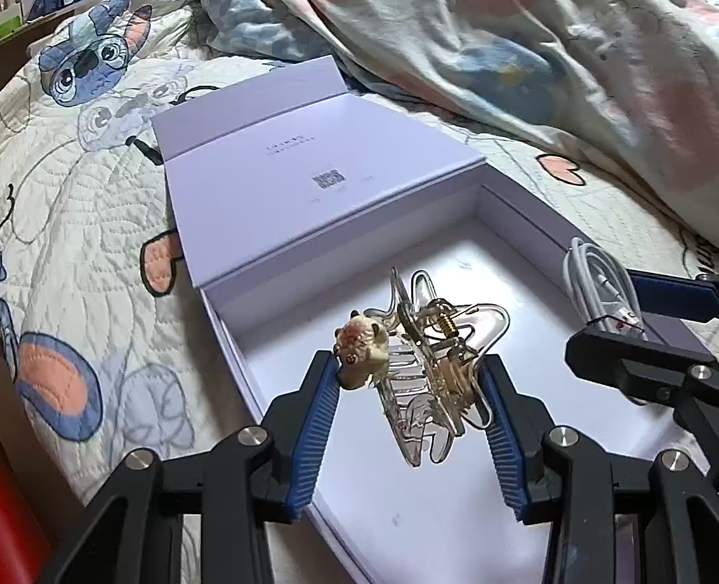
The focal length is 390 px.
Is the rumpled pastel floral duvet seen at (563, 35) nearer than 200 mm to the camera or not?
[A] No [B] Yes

A

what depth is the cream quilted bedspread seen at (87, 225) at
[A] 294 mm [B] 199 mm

A

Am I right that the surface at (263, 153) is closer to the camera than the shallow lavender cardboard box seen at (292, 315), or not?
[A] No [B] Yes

A

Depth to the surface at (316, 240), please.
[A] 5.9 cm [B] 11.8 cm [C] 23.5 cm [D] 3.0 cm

C

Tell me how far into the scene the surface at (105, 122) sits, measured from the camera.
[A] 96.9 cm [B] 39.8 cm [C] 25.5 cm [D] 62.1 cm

B

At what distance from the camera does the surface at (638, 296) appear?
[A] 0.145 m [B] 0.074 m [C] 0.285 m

A

